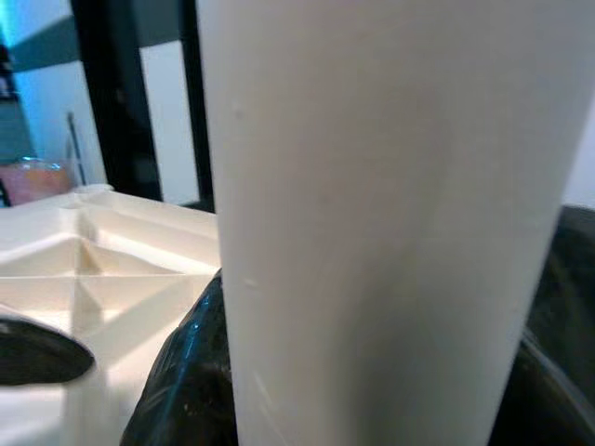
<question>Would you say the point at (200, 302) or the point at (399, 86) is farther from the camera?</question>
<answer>The point at (200, 302)</answer>
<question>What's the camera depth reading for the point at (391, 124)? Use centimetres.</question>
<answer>4 centimeters</answer>
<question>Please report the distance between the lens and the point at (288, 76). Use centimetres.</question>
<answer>4 centimeters</answer>
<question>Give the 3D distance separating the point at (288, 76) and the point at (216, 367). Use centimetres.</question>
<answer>5 centimeters</answer>
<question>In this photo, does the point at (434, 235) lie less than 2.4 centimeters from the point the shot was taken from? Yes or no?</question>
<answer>No</answer>
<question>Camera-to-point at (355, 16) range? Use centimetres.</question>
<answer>4 centimeters</answer>
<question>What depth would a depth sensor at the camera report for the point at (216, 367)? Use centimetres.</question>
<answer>6 centimeters</answer>
